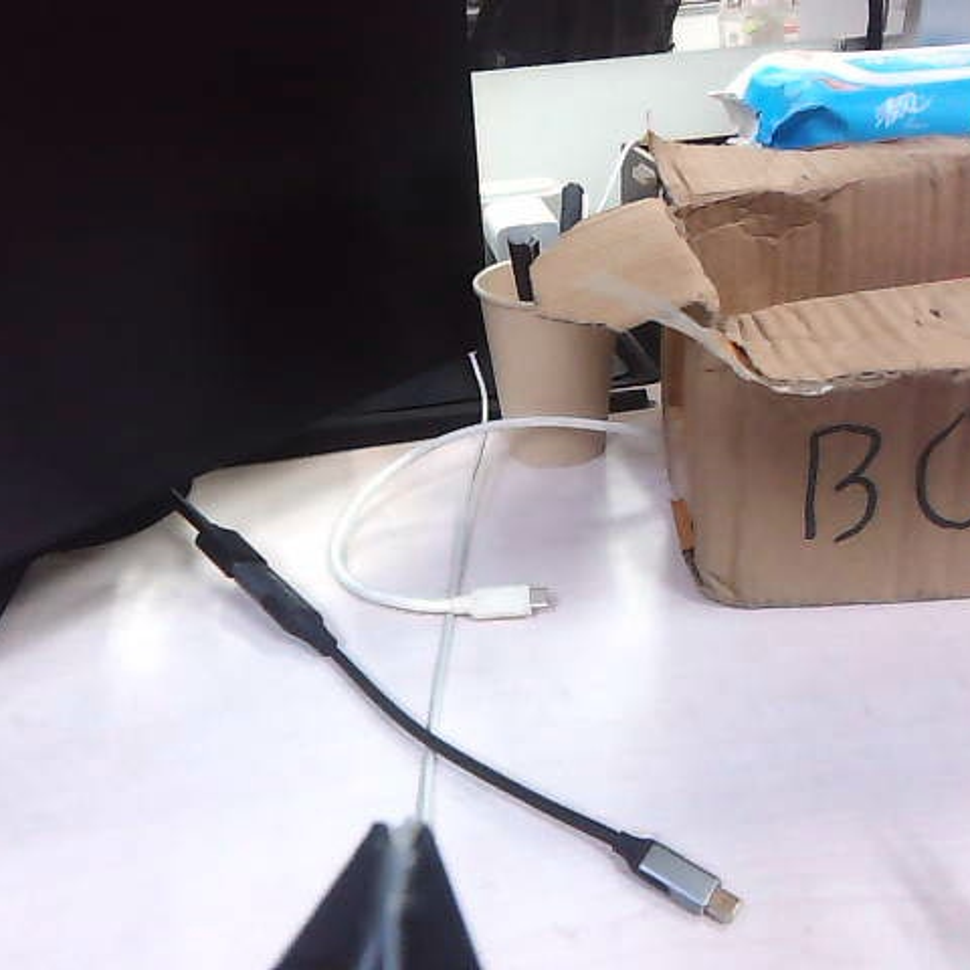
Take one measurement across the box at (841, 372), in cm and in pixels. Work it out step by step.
True size ~ 19.5 cm
Opposite edges: (825, 150), (858, 601)
Size in pixels = sqrt((858 - 825)**2 + (601 - 150)**2) = 452 px
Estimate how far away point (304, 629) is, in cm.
36.1
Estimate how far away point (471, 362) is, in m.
0.562
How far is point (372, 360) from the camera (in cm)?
45.8
